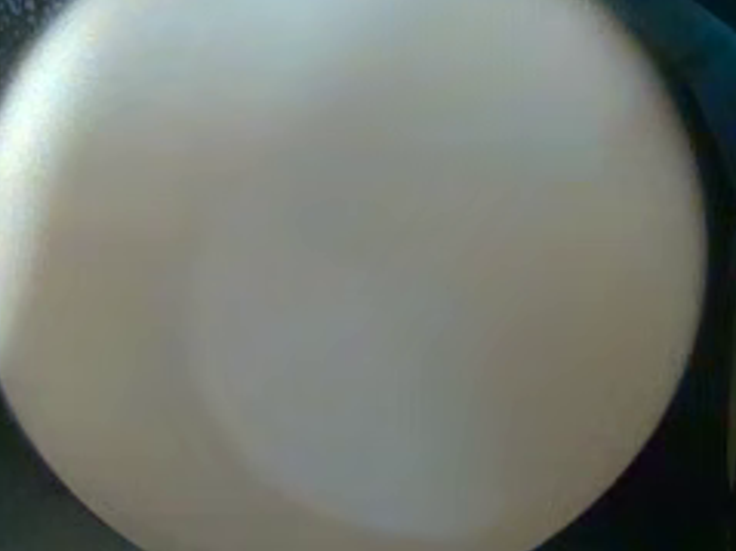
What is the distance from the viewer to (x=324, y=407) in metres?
0.080

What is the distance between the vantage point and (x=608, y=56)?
0.073 m

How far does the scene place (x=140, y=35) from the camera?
2.80 inches

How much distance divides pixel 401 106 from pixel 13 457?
0.042 meters

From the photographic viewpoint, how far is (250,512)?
8.2 cm

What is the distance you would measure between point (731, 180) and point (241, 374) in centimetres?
4.0

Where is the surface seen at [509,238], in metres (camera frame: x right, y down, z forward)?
(0.011, -0.003, 0.077)

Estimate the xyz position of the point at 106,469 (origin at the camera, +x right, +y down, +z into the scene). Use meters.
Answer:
(-0.021, 0.016, 0.080)

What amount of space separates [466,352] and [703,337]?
0.74 inches

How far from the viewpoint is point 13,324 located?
0.251ft

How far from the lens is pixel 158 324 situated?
3.03 inches

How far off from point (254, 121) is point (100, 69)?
11 mm

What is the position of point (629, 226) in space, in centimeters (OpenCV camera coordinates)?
(2.0, -0.4, 7.7)

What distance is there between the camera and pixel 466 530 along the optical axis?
83mm

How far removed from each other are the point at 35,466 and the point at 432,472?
0.107 ft

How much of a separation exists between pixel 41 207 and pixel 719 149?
50mm

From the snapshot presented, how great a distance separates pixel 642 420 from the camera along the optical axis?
8.1cm

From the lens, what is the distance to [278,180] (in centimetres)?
7.4
